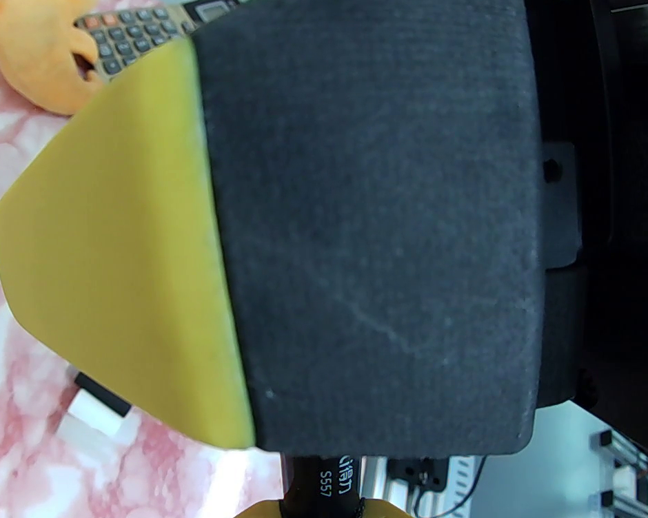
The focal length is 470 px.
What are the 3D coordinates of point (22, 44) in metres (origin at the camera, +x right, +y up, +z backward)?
(-0.220, 0.164, -0.255)

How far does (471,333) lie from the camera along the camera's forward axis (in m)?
0.042

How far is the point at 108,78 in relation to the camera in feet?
1.084

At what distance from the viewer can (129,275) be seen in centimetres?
3.7

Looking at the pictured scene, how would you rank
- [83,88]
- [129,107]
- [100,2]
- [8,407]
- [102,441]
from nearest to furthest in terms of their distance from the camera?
[129,107]
[8,407]
[102,441]
[83,88]
[100,2]

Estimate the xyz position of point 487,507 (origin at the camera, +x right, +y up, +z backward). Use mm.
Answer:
(170, -252, -404)

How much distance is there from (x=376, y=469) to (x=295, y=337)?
0.353m

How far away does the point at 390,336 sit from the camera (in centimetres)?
4.0

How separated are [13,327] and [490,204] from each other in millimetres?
278

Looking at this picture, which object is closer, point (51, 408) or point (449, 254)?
point (449, 254)

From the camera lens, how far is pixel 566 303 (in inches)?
2.06

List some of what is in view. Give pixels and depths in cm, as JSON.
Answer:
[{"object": "black pen", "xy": [333, 485], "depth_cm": 7.0}]

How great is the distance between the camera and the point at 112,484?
0.225 metres

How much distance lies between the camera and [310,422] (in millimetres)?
40

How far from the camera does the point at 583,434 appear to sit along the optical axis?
604mm

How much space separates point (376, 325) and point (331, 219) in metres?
0.010

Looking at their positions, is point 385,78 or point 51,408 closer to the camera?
point 385,78
